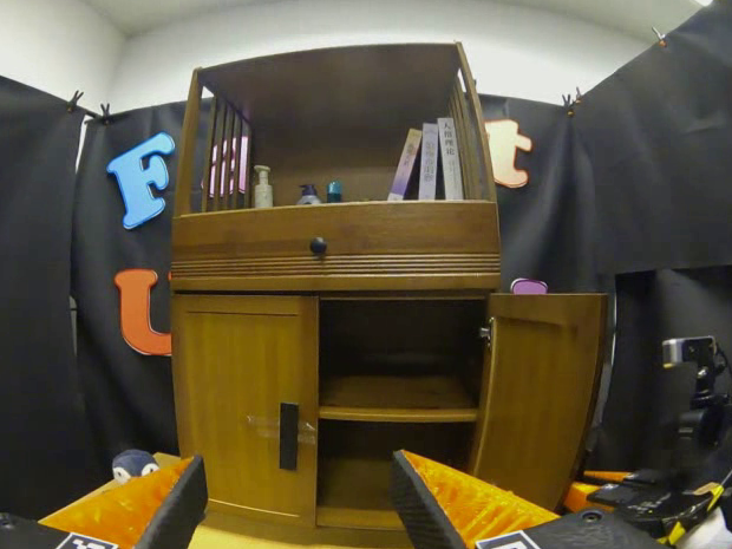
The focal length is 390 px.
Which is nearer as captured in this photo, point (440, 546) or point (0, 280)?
point (440, 546)

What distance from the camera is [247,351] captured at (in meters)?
0.561

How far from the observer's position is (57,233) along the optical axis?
855 mm

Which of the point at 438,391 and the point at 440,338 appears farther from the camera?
the point at 440,338

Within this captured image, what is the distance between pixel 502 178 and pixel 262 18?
1494mm

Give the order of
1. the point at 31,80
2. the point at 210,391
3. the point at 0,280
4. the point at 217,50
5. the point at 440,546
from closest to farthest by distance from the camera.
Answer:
the point at 440,546
the point at 210,391
the point at 0,280
the point at 31,80
the point at 217,50

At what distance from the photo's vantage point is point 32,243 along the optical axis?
0.761 meters

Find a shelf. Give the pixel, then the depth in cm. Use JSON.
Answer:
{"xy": [397, 412], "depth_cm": 55.6}

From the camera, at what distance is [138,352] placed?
3.108ft

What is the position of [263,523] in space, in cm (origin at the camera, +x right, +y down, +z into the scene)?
(-19.1, 58.9, 60.4)

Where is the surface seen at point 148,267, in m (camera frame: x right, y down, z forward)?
(-0.638, -0.031, 0.980)

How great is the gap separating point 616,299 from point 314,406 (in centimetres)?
98.7

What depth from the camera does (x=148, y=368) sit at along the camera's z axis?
0.951 m

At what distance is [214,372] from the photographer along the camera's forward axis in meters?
0.563

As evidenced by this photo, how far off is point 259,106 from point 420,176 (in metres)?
0.441

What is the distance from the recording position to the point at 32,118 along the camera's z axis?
0.722 metres

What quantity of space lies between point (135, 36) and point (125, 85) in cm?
47.4

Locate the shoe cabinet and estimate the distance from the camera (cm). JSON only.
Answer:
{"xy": [335, 254], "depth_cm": 55.6}

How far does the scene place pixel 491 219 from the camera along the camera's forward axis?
0.540 metres
